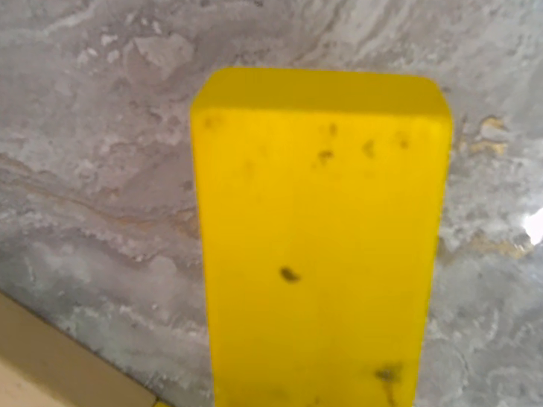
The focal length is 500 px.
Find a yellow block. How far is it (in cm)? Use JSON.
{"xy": [319, 150], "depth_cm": 5.6}
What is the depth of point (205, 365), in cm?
12.1
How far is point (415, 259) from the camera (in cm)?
6.2
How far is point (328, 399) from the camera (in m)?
0.072
